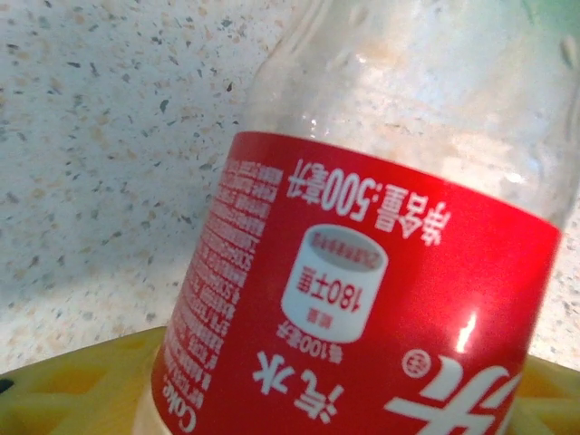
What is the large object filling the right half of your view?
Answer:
It is a clear bottle with a red label, seen upside down.
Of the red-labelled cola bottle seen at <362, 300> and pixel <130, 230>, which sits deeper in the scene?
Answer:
pixel <130, 230>
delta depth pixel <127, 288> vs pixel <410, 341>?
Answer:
2.8 in
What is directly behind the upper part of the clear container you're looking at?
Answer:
A pale speckled surface is behind it.
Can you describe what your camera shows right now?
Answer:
I see a close-up of a tilted, upside-down clear cola bottle with white Chinese text on its red label, against a pale speckled surface, with yellow ridged parts along the bottom edge.
